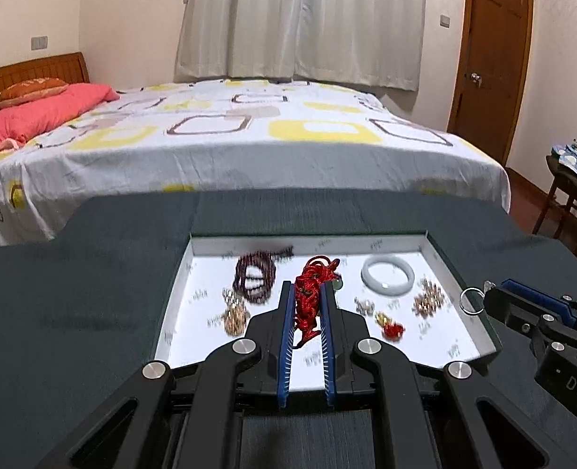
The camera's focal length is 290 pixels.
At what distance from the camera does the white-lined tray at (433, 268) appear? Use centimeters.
35.7 cm
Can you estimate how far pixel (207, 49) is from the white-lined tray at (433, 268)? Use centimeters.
185.9 cm
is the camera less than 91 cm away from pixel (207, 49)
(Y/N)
N
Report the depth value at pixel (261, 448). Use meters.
0.184 m
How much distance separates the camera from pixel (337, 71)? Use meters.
1.643 m
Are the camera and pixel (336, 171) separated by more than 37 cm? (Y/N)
Y
